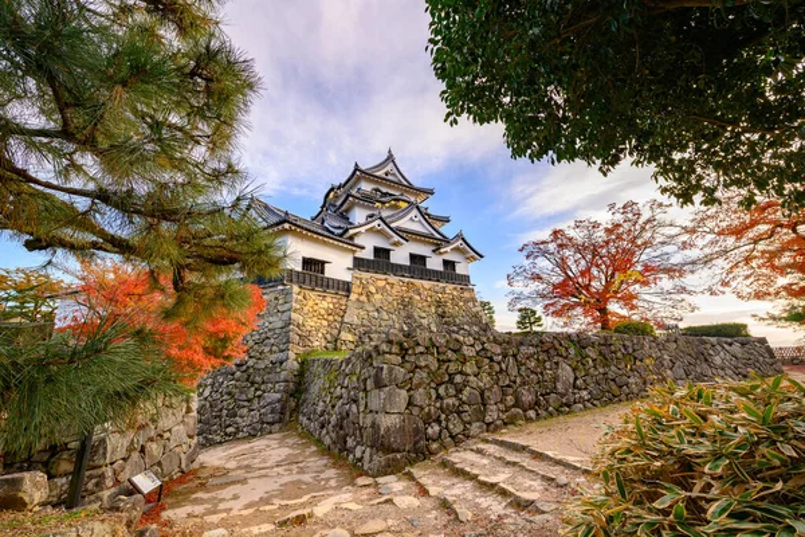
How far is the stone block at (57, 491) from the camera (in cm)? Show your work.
Opposite edges: (57, 476), (57, 504)
Real span ≈ 28.4 cm
Apparent span = 504 − 476 = 28 px
Focal length ≈ 330 px
Depth = focal length × real span / apparent span = 330 × 28.4 / 28 = 334.7 cm
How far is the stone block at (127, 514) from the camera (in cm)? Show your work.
Opposite edges: (113, 500), (137, 527)
Real span ≈ 27.1 cm
Apparent span = √((137 − 113)² + (527 − 500)²) = 36 px
Depth = focal length × real span / apparent span = 330 × 27.1 / 36 = 248.4 cm
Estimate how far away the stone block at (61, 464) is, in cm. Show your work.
Opposite edges: (48, 463), (74, 463)
Real span ≈ 27.1 cm
Apparent span = 74 − 48 = 26 px
Depth = focal length × real span / apparent span = 330 × 27.1 / 26 = 344.0 cm
